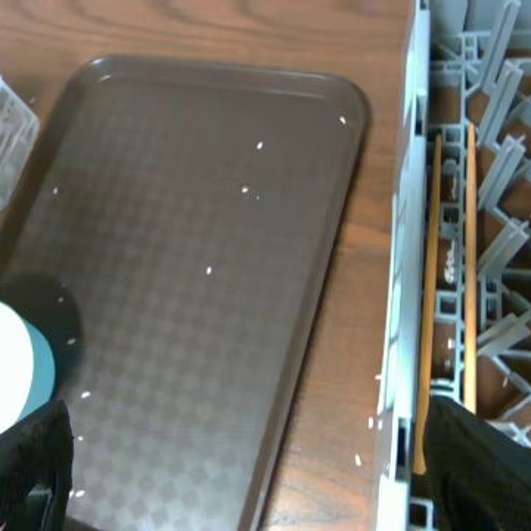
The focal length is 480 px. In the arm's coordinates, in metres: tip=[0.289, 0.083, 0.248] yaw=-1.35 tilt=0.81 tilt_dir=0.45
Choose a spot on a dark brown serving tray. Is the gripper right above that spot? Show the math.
Dark brown serving tray: at (196, 157)
Spot straight below the gripper: (338, 440)
Error right in the image ≈ -0.111 m
Error up in the image ≈ 0.237 m
Image right, in the arm's axes = (cos(yaw), sin(yaw)) = (cos(-1.35), sin(-1.35)) = (0.219, -0.976)
Image up, in the arm's axes = (-sin(yaw), cos(yaw)) = (0.976, 0.219)
Move = error right × image right + error up × image up = -0.111 × (0.219, -0.976) + 0.237 × (0.976, 0.219) = (0.207, 0.160) m
Goal = tip + move = (0.289, 0.083) + (0.207, 0.160) = (0.496, 0.243) m
Distance to move = √(0.207² + 0.160²) = 0.262 m
Lined up (within 0.02 m)? 0.262 ≥ 0.02, so no
